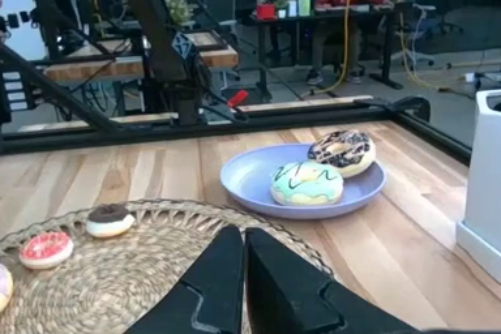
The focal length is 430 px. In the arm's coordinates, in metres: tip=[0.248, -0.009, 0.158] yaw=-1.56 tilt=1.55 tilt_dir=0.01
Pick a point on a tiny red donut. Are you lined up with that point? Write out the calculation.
Tiny red donut: pixel (46, 249)
Where the gripper would land if lowered straight down: below the image
Gap right in the image ~ -0.184 m
Gap up in the image ~ 0.256 m
Image right, in the arm's axes = (cos(yaw), sin(yaw)) = (cos(-1.56), sin(-1.56)) = (0.011, -1.000)
Image up, in the arm's axes = (-sin(yaw), cos(yaw)) = (1.000, 0.011)
Move = gap right * image right + gap up * image up = -0.184 * (0.011, -1.000) + 0.256 * (1.000, 0.011) = (0.254, 0.187) m
Target = tip + move = (0.248, -0.009) + (0.254, 0.187) = (0.502, 0.178) m
Distance to move = sqrt(0.254**2 + 0.187**2) = 0.315 m
Lined up (within 0.02 m)? 0.315 >= 0.02, so no
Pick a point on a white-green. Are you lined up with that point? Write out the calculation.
White-green: pixel (307, 183)
Where the gripper would land if lowered straight down: below the image
Gap right in the image ~ 0.082 m
Gap up in the image ~ 0.340 m
Image right, in the arm's axes = (cos(yaw), sin(yaw)) = (cos(-1.56), sin(-1.56)) = (0.011, -1.000)
Image up, in the arm's axes = (-sin(yaw), cos(yaw)) = (1.000, 0.011)
Move = gap right * image right + gap up * image up = 0.082 * (0.011, -1.000) + 0.340 * (1.000, 0.011) = (0.341, -0.078) m
Target = tip + move = (0.248, -0.009) + (0.341, -0.078) = (0.589, -0.087) m
Distance to move = sqrt(0.341**2 + (-0.078)**2) = 0.350 m
Lined up (within 0.02 m)? 0.350 >= 0.02, so no
